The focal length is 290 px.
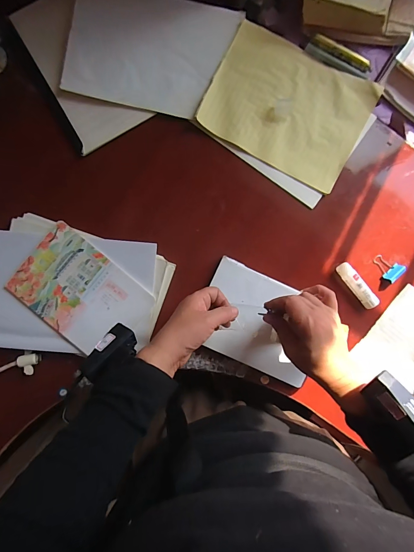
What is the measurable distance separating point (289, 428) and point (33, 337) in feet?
1.353

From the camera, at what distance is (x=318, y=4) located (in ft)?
1.480

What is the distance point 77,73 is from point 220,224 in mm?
331

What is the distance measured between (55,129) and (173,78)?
0.211 m

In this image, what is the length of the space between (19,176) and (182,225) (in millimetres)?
280

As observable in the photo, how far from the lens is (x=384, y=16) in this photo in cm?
45.3

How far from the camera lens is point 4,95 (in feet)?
1.577

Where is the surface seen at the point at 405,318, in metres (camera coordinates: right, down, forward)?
(0.338, 0.073, 0.504)

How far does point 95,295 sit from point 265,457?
33.1cm

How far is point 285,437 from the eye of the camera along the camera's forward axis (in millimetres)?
318

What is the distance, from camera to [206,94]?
1.567 feet

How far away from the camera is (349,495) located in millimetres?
252

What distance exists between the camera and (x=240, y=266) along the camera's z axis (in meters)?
0.485

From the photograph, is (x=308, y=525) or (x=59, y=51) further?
(x=59, y=51)

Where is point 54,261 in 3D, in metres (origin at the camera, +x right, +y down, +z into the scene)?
(-0.243, -0.023, 0.466)

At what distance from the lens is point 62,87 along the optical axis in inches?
18.52

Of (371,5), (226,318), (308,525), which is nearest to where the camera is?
(308,525)

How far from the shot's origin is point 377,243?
19.92 inches

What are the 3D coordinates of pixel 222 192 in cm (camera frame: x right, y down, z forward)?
(2.6, -13.9, 49.3)

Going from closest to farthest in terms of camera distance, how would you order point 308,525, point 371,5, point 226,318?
point 308,525, point 226,318, point 371,5

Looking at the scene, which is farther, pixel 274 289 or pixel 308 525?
pixel 274 289

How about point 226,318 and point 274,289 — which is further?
point 274,289

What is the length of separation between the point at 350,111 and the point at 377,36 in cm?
11.7
